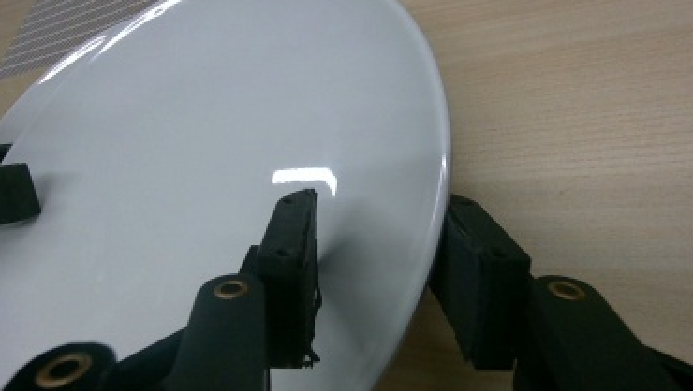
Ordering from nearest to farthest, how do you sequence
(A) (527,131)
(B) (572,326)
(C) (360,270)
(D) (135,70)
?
(B) (572,326), (C) (360,270), (A) (527,131), (D) (135,70)

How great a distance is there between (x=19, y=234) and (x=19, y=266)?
15 millimetres

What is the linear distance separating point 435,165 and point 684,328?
7.3cm

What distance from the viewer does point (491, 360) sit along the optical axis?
0.244ft

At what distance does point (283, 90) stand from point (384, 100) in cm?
5.1

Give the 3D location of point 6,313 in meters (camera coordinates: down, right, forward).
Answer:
(0.047, -0.136, 0.158)

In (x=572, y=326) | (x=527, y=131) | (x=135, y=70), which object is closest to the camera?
(x=572, y=326)

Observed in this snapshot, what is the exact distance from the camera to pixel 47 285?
16.1cm

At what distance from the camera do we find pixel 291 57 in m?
0.16

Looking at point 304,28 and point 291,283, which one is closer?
point 291,283

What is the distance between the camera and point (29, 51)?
0.33m

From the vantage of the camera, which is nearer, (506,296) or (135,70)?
(506,296)

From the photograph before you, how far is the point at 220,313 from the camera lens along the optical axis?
62mm

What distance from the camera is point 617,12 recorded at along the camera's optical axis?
5.58 inches

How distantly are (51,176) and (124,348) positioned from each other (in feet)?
0.32

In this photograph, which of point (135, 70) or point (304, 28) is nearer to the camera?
point (304, 28)

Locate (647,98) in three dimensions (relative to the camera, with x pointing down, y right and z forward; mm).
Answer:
(-30, 92, 125)

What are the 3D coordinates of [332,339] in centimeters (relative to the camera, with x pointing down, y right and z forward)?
(3.2, -0.3, 9.0)

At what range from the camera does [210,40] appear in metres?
0.17

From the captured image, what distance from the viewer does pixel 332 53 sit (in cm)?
14.3

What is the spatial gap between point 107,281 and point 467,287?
0.14 metres

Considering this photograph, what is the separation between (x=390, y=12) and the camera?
0.414ft

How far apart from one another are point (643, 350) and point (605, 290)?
0.197 ft
